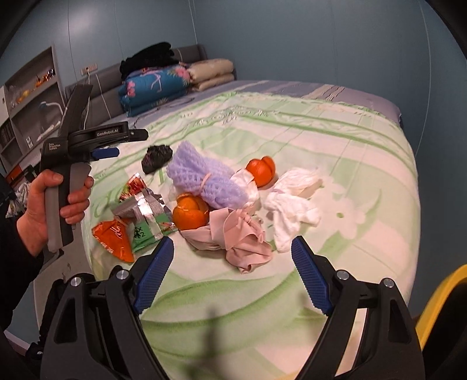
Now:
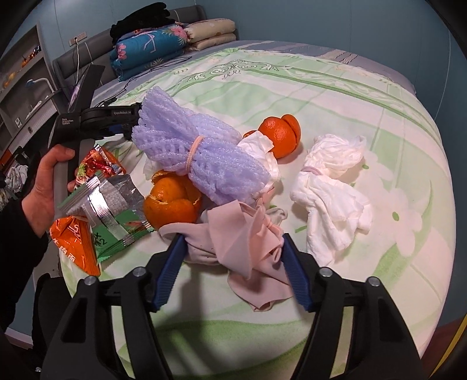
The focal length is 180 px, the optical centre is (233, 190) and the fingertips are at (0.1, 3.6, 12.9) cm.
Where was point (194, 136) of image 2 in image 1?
[206, 172]
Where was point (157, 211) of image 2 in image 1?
[182, 215]
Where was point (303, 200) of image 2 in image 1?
[269, 207]
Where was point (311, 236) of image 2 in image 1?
[275, 226]
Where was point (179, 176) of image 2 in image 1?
[194, 196]
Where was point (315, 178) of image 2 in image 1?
[278, 194]
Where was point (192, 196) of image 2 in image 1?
[202, 209]
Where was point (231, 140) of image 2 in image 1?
[228, 176]
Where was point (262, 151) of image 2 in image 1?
[245, 182]
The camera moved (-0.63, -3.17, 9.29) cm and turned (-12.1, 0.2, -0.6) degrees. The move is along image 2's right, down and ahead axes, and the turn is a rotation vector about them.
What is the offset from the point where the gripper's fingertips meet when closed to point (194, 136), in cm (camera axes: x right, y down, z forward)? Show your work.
In image 1: (206, 172)
Lens distortion: small
Without the rotation = (206, 172) rotated by (12.1, -0.2, 0.6) degrees = (205, 132)
Parallax in x = 205 - 194 = 11 px
Pixels from centre = 205 - 233 = -28 px
Depth = (focal length × move right - pixels from centre × move ahead) / parallax = (180 × (-0.63) - (-28) × 9.29) / 11 = (-113.4 - (-260.12)) / 11 = 146.72 / 11 = 13.3 cm
Right of the camera ≈ -3.0 cm
Down from the camera ≈ -4.2 cm
From the fingertips = (right, down, depth) - fingertips = (-3.0, -4.2, 13.3) - (0.1, 3.6, 12.9) = (-3.1, -7.8, 0.4) cm
Between the fingers? no
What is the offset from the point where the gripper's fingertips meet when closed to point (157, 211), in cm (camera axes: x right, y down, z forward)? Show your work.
In image 1: (182, 215)
Lens distortion: small
Without the rotation = (182, 215) rotated by (12.1, -0.2, 0.6) degrees = (182, 176)
Parallax in y = 176 - 211 = -35 px
Pixels from centre = 176 - 190 = -14 px
Depth = (focal length × move down - pixels from centre × move ahead) / parallax = (180 × (-3.17) - (-14) × 9.29) / (-35) = (-570.6 - (-130.06)) / (-35) = -440.54 / (-35) = 12.6 cm
Right of the camera ≈ -5.7 cm
Down from the camera ≈ 1.6 cm
From the fingertips = (right, down, depth) - fingertips = (-5.7, 1.6, 12.6) - (0.1, 3.6, 12.9) = (-5.8, -2.0, -0.3) cm
Between the fingers? no
